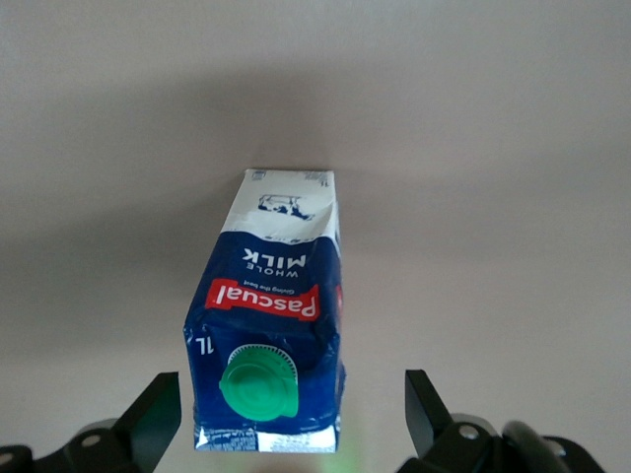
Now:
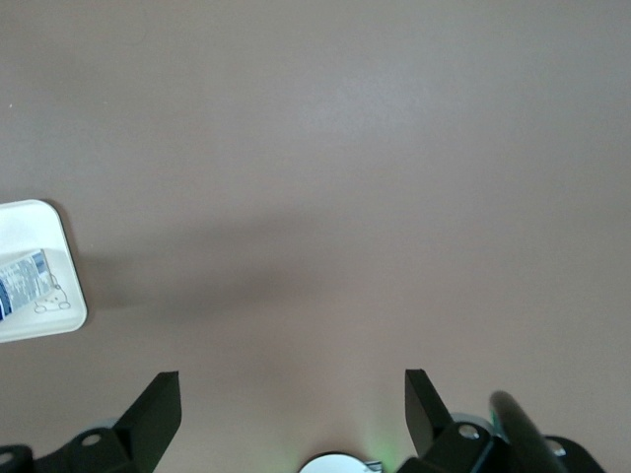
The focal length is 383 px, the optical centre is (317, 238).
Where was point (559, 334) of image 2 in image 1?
[608, 362]
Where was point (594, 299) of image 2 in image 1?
out of view
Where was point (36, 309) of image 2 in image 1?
out of view
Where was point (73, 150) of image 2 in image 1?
out of view
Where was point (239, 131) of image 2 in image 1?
[60, 15]
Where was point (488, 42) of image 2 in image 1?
out of view
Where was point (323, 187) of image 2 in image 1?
[247, 138]
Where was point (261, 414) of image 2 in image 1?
[181, 443]
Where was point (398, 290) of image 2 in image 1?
[376, 304]
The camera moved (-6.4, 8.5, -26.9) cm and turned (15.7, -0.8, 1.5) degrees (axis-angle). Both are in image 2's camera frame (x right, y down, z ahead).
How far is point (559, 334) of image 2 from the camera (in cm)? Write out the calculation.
Match in image 1: (608, 362)
Lens distortion: small
With the camera's turn undone = (608, 362) rotated by (-15.7, 0.8, -1.5) degrees = (664, 486)
Disparity in y = 486 - 334 = 152 px
Pixels from centre = 486 - 238 = 248 px
Depth = (focal length * move down - pixels from centre * move ahead) / disparity = (383 * 8.5 - 248 * (-26.9)) / 152 = (3255.5 - (-6671.2)) / 152 = 9926.7 / 152 = 65.3 cm
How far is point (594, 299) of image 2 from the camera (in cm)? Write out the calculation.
Match in image 1: out of view, so can't triangulate
Depth: about 64.1 cm
